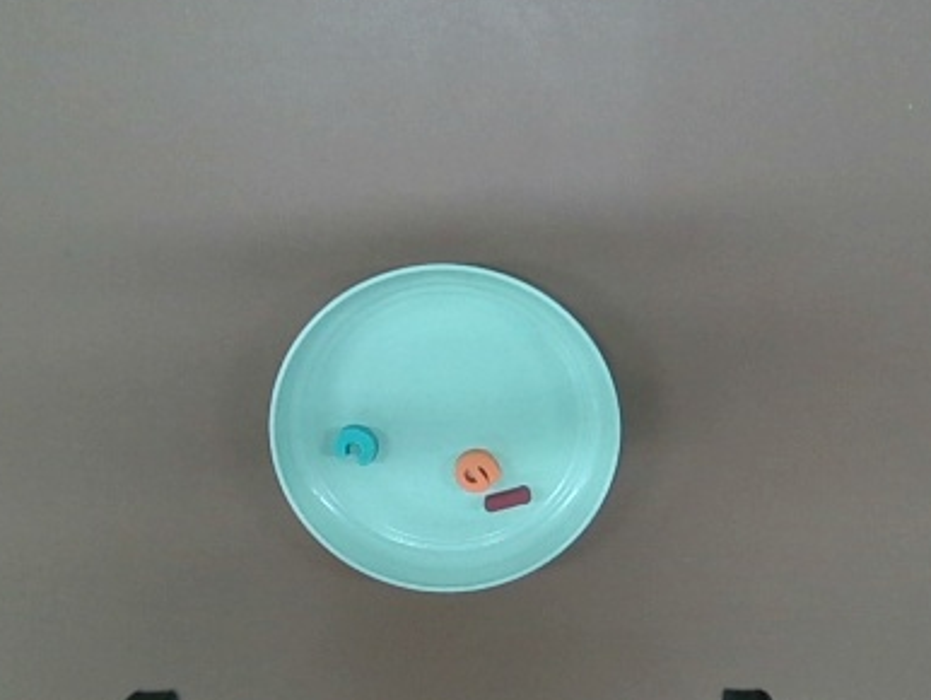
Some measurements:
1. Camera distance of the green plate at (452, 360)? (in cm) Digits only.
53.6
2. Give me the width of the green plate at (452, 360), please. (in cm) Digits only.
19.5
